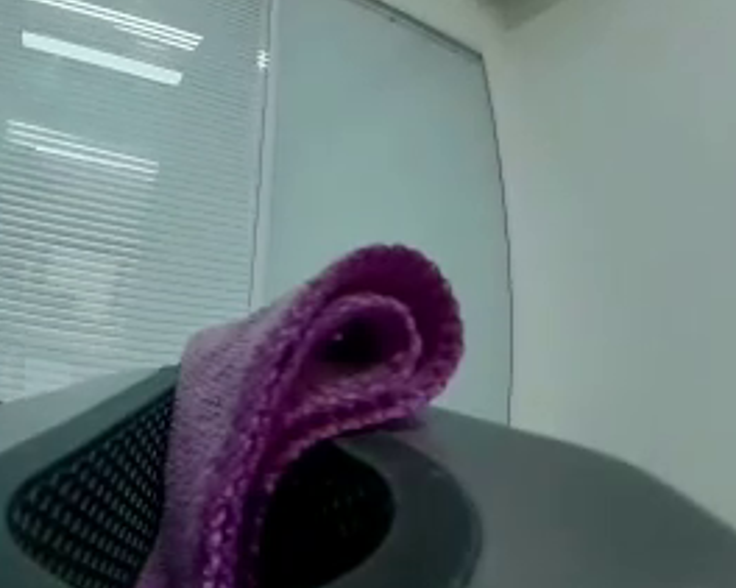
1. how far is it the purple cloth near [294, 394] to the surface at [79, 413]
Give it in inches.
roughly 1.7 inches
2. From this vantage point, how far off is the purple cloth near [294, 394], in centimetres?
roughly 8.0 centimetres
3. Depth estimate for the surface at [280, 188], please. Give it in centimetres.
roughly 105.2 centimetres
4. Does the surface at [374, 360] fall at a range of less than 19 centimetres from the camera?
yes
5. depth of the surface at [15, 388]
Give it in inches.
roughly 26.7 inches
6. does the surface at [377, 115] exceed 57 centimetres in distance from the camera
yes
